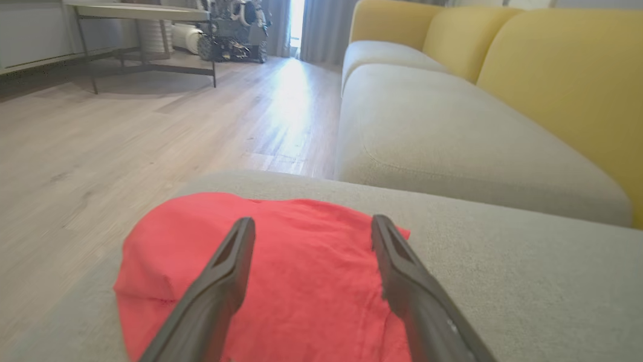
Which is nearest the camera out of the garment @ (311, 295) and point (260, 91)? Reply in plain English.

Between the garment @ (311, 295) and point (260, 91), the lens is nearest to the garment @ (311, 295).

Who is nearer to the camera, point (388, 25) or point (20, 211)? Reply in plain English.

Between point (388, 25) and point (20, 211), the lens is nearest to point (20, 211).

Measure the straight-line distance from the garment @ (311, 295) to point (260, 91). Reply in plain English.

A string stretched from the garment @ (311, 295) to point (260, 91) would measure 2090 millimeters.

